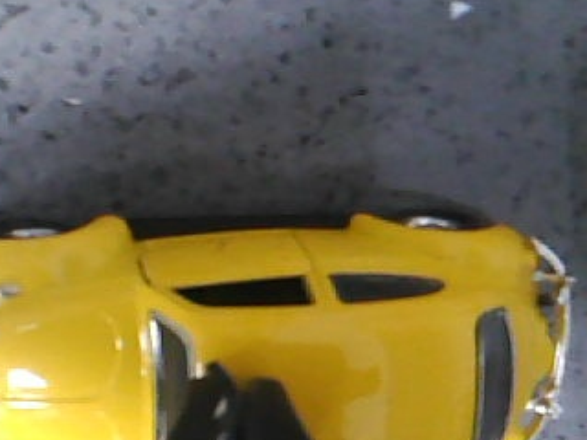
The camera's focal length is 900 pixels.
In the actual world, pixel column 468, row 151 is how far from pixel column 206, row 255? Answer: ~2.4 inches
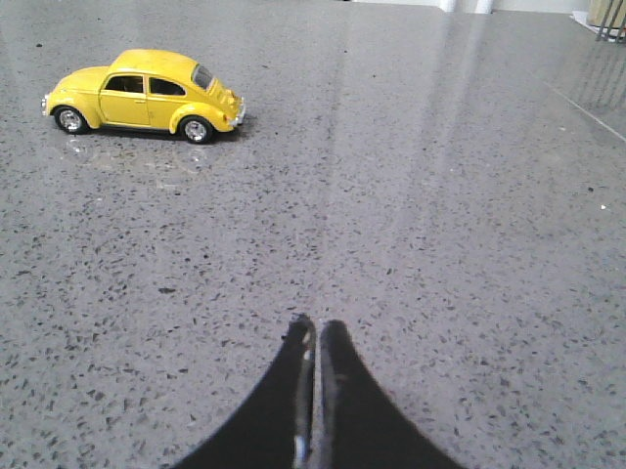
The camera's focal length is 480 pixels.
In the actual world, pixel column 191, row 351 is how far from pixel column 451, row 441? Answer: ~3.4 inches
